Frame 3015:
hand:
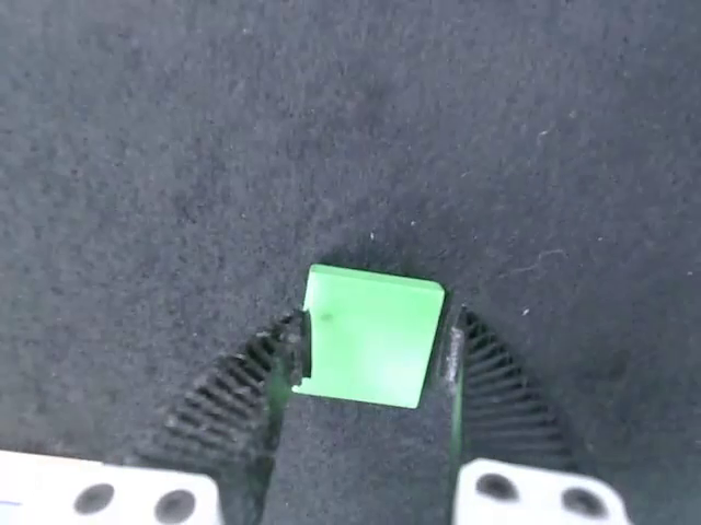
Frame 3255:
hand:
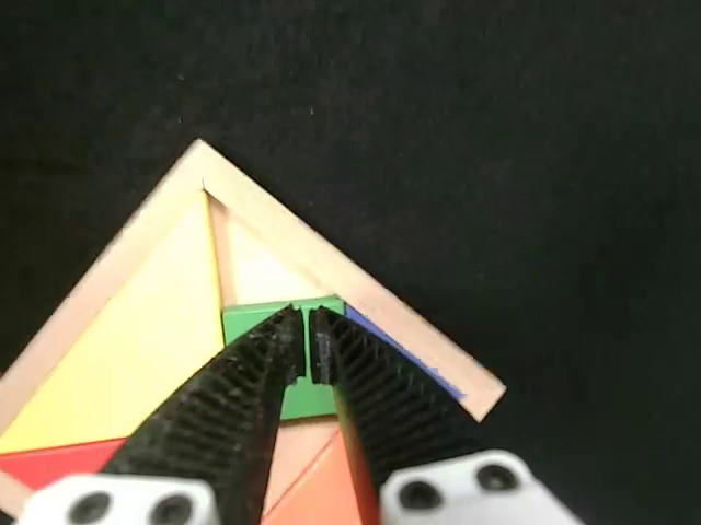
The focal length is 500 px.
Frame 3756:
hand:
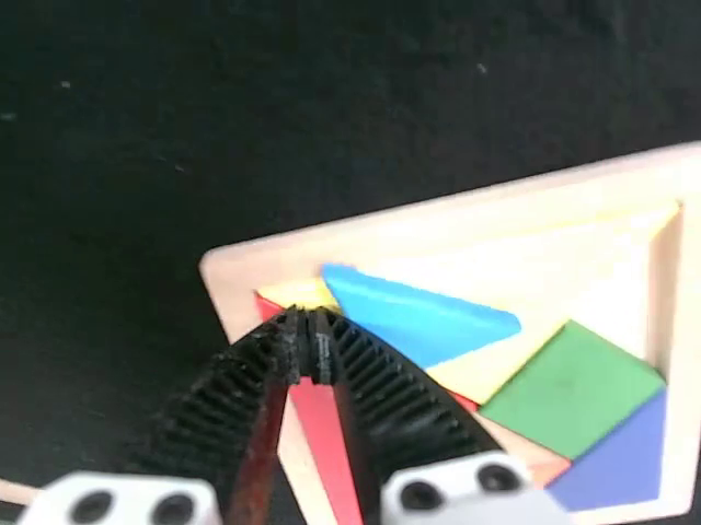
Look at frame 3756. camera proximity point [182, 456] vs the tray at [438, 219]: point [182, 456]
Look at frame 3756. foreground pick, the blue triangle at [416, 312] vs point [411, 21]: point [411, 21]
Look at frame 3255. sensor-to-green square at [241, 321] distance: 15 centimetres
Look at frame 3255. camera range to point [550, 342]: 17 centimetres
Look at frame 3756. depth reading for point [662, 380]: 14 centimetres
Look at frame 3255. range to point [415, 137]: 16 centimetres
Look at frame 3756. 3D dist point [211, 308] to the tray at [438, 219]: 6 centimetres
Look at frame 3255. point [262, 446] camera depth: 9 centimetres
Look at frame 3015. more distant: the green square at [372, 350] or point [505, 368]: the green square at [372, 350]
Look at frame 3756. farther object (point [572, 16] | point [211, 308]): point [211, 308]
